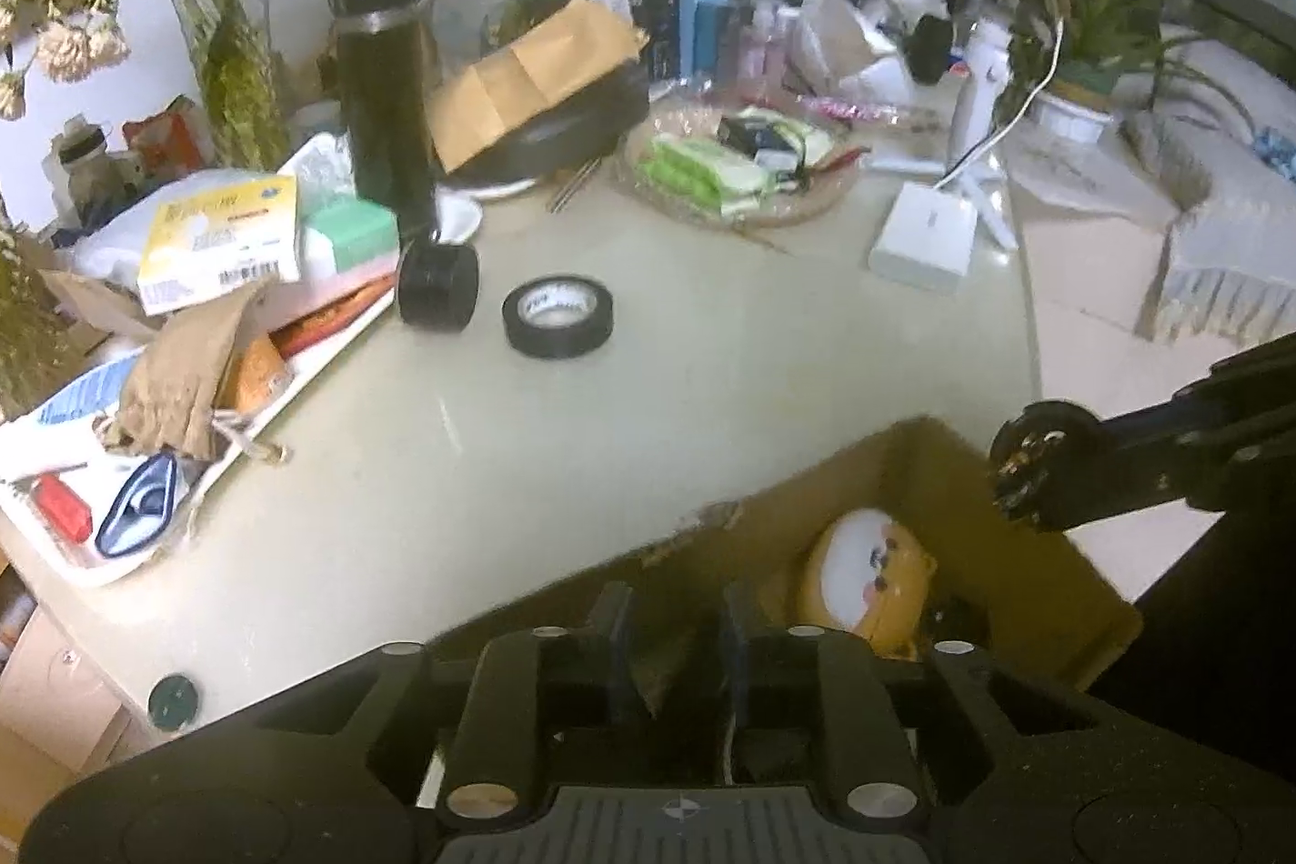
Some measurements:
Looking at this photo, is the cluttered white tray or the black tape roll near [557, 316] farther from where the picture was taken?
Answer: Checking the cluttered white tray against the black tape roll near [557, 316], the farther from the camera turns out to be the black tape roll.
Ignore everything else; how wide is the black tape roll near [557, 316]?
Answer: A gripper closing on the black tape roll near [557, 316] needs an opening of about 2.8 inches.
